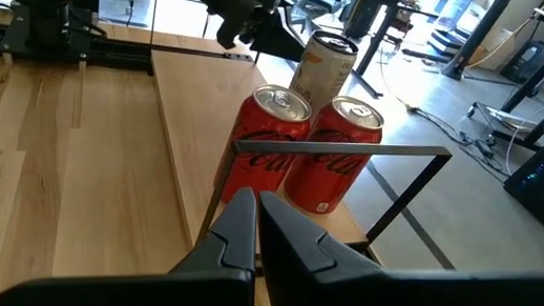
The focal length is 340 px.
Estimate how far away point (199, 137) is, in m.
0.434
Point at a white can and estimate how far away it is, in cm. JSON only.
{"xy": [331, 53], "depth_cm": 35.0}
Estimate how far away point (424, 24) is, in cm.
451.4
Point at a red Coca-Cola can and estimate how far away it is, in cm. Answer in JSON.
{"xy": [349, 122], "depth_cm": 31.0}
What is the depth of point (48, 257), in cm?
31.0
